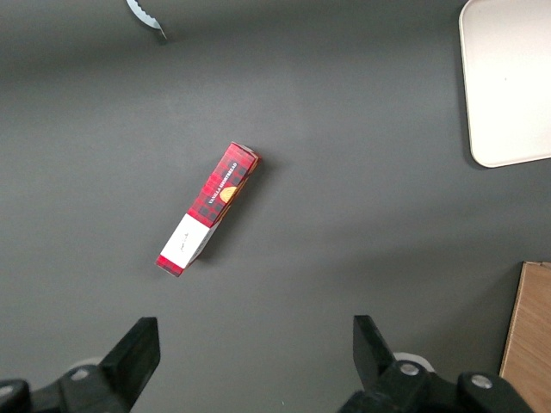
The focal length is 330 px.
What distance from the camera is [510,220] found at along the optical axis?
55.2 centimetres

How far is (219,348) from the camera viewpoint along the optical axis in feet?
1.971

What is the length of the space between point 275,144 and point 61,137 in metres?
0.352

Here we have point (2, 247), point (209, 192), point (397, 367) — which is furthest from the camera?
point (2, 247)

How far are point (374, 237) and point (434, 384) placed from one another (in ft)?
1.563

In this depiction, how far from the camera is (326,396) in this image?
0.615 m

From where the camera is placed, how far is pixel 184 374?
613mm

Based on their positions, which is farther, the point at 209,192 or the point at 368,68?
the point at 368,68

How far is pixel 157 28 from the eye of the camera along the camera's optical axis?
511mm

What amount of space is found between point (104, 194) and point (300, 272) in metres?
0.355

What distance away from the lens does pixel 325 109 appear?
1.736 ft

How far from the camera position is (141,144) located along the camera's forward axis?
0.543m

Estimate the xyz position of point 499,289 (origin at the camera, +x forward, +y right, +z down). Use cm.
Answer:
(57.1, 38.2, 13.5)

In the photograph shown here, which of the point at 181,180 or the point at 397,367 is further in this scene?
the point at 181,180

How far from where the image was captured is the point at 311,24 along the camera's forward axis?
0.509m

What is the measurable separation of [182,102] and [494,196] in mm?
530

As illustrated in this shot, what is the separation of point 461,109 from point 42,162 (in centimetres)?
68.6

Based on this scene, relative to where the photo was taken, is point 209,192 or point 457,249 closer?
point 209,192

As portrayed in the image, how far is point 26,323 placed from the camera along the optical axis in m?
0.596

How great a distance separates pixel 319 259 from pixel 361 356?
1.460 feet

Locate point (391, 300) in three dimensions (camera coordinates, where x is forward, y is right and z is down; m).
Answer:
(0.579, 0.197, 0.156)

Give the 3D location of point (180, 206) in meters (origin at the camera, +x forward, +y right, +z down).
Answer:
(0.557, -0.163, -0.008)

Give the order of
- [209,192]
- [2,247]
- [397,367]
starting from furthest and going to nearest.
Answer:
[2,247]
[209,192]
[397,367]
